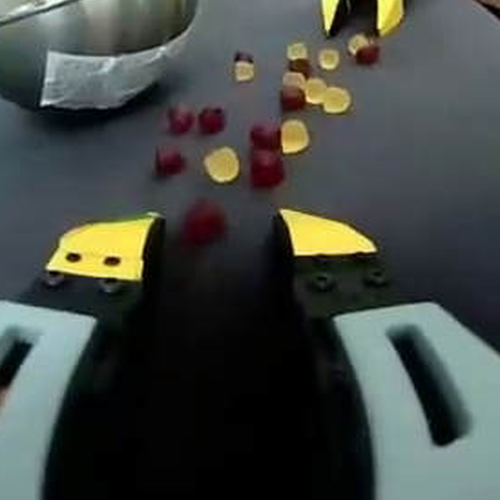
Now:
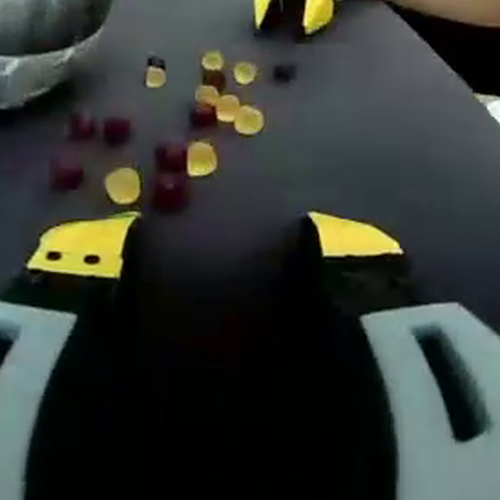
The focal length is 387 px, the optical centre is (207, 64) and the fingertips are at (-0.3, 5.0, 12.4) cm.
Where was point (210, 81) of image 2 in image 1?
[296, 68]
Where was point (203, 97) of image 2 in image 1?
[291, 82]
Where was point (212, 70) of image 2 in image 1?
[297, 59]
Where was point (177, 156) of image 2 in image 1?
[272, 136]
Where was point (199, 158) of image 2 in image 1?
[292, 137]
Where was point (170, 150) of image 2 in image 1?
[265, 132]
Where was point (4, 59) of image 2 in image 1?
[100, 59]
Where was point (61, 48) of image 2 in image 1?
[153, 46]
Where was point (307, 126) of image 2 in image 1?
[392, 105]
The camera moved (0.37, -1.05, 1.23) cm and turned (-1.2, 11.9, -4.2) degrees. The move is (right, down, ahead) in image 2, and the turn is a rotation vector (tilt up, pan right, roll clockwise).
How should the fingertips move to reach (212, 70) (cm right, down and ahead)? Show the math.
Match in image 1: (297, 59)
Lens distortion: small
With the camera's turn undone = (297, 59) rotated by (1.2, -11.9, 4.2) degrees = (216, 55)
Parallax in y = 55 - 70 = -15 px
Pixels from centre = 55 - 64 = -9 px
Depth = (focal length · move down - pixels from centre · move ahead) / parallax = (387 · (-1.05) - (-9) · 1.23) / (-15) = (-406.35 - (-11.07)) / (-15) = -395.28 / (-15) = 26.4 cm
Right of the camera = (x - centre x) · depth / focal length = (212 - 207) · 26.4 / 387 = 0.3 cm
Down from the camera = (y - centre y) · depth / focal length = (70 - 64) · 26.4 / 387 = 0.4 cm
From the fingertips = (right, down, depth) - fingertips = (0.3, 0.4, 26.4) - (-0.3, 5.0, 12.4) = (0.6, -4.6, 14.0) cm
If I closed now, would that point be between the fingertips? no
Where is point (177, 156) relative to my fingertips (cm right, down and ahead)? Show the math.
Match in image 1: (272, 136)
Lens distortion: small
With the camera's turn undone = (272, 136) rotated by (1.2, -11.9, 4.2) degrees = (186, 128)
Parallax in y = 128 - 156 = -28 px
Pixels from centre = 128 - 64 = 64 px
Depth = (focal length · move down - pixels from centre · move ahead) / parallax = (387 · (-1.05) - 64 · 1.23) / (-28) = (-406.35 - 78.72) / (-28) = -485.07 / (-28) = 17.3 cm
Right of the camera = (x - centre x) · depth / focal length = (177 - 207) · 17.3 / 387 = -1.3 cm
Down from the camera = (y - centre y) · depth / focal length = (156 - 64) · 17.3 / 387 = 4.1 cm
From the fingertips = (right, down, depth) - fingertips = (-1.3, 4.1, 17.3) - (-0.3, 5.0, 12.4) = (-1.0, -0.9, 4.9) cm
If I closed now, would that point be between the fingertips? no
